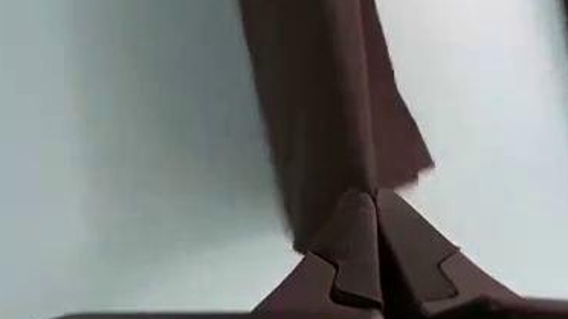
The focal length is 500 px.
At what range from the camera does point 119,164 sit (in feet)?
0.793

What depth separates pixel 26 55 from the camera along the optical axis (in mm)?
228

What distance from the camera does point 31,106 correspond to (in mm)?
227

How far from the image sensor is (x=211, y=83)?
0.267 m

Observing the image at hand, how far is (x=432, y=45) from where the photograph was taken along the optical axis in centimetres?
34.6

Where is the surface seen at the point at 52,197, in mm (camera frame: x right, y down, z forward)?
(-102, 17, 227)

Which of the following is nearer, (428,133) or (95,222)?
(95,222)

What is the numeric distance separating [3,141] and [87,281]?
72mm

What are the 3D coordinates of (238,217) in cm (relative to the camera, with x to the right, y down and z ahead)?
(-2.3, 3.0, 26.6)

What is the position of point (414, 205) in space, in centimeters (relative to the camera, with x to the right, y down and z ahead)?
(8.6, 3.0, 32.3)

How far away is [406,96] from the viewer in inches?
12.95

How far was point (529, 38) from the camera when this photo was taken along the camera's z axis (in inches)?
15.68

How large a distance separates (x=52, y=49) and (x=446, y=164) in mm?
251

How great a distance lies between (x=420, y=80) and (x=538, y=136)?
128mm

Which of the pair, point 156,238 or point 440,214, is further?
point 440,214

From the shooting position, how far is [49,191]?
0.227 meters

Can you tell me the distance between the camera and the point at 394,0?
0.333 metres

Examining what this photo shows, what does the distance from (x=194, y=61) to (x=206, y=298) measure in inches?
4.79

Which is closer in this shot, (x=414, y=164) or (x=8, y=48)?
(x=8, y=48)

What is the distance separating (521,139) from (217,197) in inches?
9.92

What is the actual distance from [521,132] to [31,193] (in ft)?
1.108
